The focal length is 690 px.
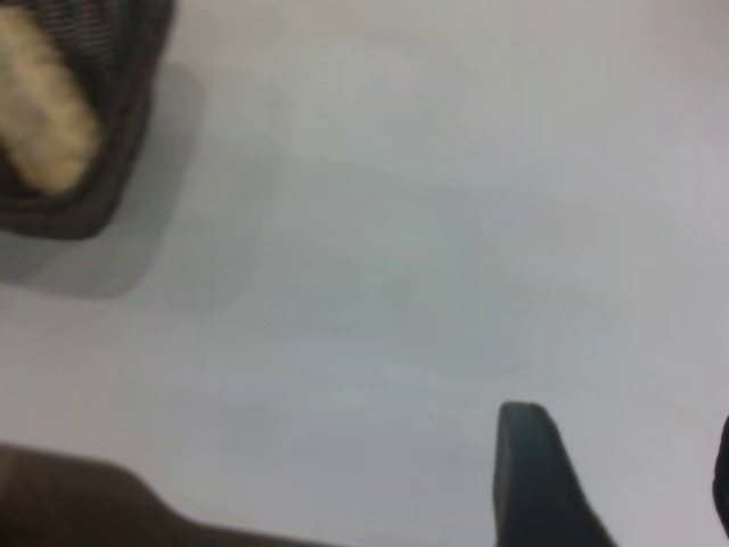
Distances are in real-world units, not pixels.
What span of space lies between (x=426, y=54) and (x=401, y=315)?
0.23m

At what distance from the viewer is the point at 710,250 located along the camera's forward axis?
0.50m

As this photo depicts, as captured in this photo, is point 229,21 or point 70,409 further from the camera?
point 229,21

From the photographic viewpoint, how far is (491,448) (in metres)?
0.43

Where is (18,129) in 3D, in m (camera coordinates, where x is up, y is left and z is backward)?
(0.094, 0.212, -0.437)

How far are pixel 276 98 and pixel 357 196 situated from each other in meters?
0.10

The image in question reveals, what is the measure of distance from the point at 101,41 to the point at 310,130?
158 millimetres

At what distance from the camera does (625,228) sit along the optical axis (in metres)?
0.50

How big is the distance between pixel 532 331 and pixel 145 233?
0.27 meters

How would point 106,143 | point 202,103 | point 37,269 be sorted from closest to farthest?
point 106,143
point 37,269
point 202,103

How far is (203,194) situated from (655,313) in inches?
12.71

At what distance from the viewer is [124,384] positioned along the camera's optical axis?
0.43 meters

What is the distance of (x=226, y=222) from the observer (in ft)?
1.58

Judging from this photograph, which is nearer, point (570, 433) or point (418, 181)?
point (570, 433)

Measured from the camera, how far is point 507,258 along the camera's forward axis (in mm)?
486

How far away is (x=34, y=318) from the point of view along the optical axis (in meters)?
0.44

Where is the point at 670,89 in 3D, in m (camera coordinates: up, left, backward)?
(0.153, -0.250, -0.563)

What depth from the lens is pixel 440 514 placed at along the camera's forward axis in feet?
1.34

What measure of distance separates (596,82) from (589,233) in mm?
141

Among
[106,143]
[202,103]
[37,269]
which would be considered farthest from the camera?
[202,103]

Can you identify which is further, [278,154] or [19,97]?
[278,154]

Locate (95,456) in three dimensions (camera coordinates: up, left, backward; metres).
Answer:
(-0.104, 0.154, -0.409)

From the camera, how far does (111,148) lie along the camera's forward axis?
15.35 inches
